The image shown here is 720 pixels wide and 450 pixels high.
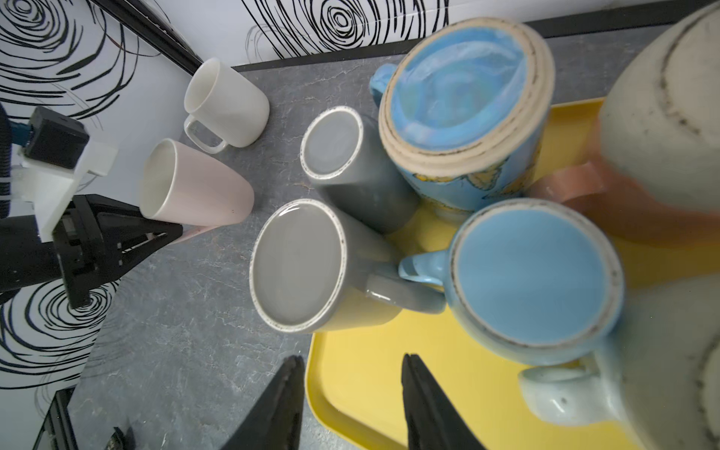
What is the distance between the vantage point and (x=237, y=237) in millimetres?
364

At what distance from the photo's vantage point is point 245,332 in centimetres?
31.2

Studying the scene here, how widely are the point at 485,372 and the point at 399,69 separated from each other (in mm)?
201

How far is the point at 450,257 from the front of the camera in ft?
0.39

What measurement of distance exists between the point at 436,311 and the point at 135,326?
54.3 centimetres

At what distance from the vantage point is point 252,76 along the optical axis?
0.46 metres

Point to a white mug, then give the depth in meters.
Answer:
[229,105], 0.341 meters

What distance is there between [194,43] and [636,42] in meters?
0.70

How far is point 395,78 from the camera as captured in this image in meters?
0.14

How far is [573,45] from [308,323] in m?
0.29

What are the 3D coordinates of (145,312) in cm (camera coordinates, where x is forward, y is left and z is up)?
(43.7, 38.3, -14.6)

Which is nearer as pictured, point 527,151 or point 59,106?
point 527,151

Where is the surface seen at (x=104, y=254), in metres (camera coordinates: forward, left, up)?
(0.222, 0.234, -0.025)

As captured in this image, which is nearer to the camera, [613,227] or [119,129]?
[613,227]

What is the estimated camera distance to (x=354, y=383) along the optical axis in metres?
0.23

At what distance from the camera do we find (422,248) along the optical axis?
0.23 meters

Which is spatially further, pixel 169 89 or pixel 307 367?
pixel 169 89

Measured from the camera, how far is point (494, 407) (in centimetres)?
18.0

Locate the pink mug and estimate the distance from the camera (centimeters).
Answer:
[203,190], 27.1 centimeters
